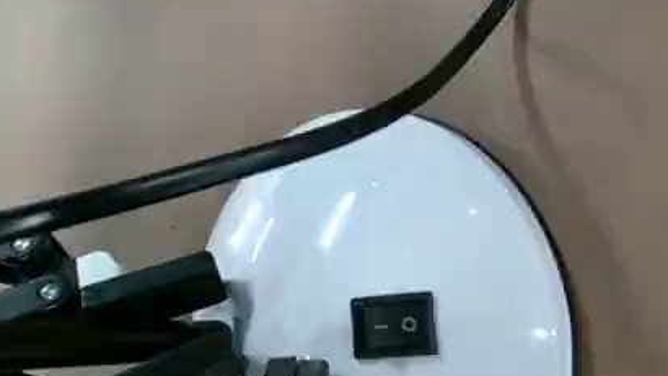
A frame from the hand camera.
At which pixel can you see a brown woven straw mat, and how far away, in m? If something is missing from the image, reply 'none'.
none

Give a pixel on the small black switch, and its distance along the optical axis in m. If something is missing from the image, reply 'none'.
x=396, y=324, 0.17 m

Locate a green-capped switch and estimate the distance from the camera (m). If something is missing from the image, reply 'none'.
none

